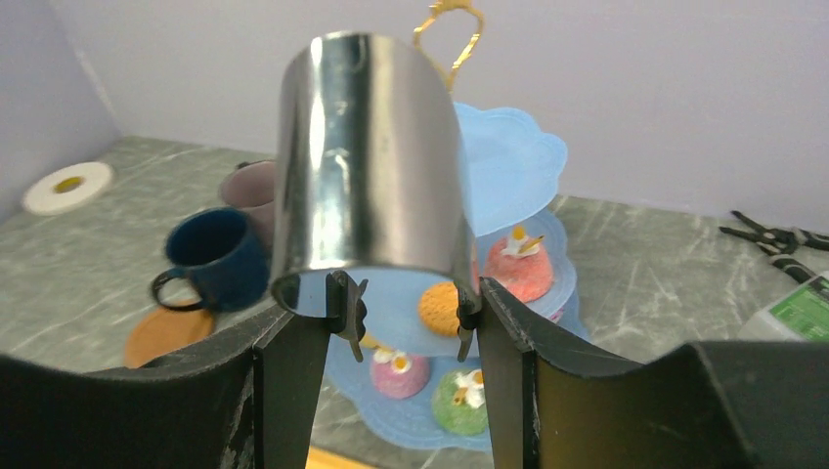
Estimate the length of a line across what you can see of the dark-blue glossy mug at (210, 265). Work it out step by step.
True size ~ 11.2 cm
Opposite edges: (210, 209), (210, 310)
Size in the image = 310 - 209 = 101 px
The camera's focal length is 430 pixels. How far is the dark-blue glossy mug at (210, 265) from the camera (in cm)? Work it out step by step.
Distance from the camera = focal length * true size / size in the image = 430 * 11.2 / 101 = 47.7 cm
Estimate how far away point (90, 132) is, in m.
0.75
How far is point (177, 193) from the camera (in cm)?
64.2
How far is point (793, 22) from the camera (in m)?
0.39
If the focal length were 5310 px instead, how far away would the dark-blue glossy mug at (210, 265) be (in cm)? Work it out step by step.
Distance from the camera = focal length * true size / size in the image = 5310 * 11.2 / 101 = 588.8 cm
